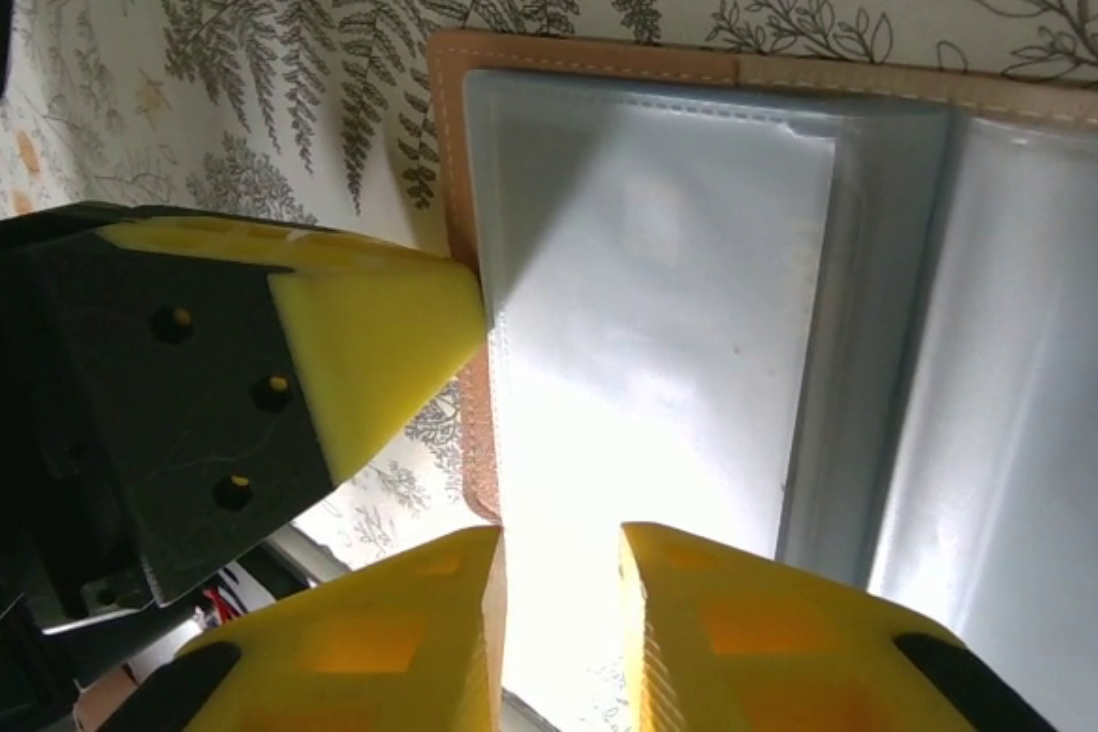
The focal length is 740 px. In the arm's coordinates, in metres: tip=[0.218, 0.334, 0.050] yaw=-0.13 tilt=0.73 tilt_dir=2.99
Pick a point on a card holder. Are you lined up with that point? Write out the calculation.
Card holder: at (700, 318)
Going straight down, the gripper lands at: (684, 453)
Gap right in the picture: about 0.002 m
Gap up in the picture: about 0.024 m
Picture right, in the arm's axes = (cos(yaw), sin(yaw)) = (cos(-0.13), sin(-0.13)) = (0.992, -0.130)
Picture up, in the arm's axes = (-sin(yaw), cos(yaw)) = (0.130, 0.992)
Move = gap right * picture right + gap up * picture up = 0.002 * (0.992, -0.130) + 0.024 * (0.130, 0.992) = (0.005, 0.024) m
New position = tip + move = (0.218, 0.334) + (0.005, 0.024) = (0.223, 0.358) m
Length of the move = sqrt(0.005^2 + 0.024^2) = 0.025 m
Lined up (within 0.02 m)? 0.025 >= 0.02, so no
